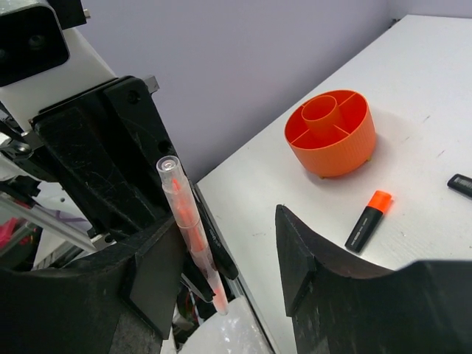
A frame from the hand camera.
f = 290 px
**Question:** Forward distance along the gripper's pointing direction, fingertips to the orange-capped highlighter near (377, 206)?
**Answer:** approximately 16.6 cm

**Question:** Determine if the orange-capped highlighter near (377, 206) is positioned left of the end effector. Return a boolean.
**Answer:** false

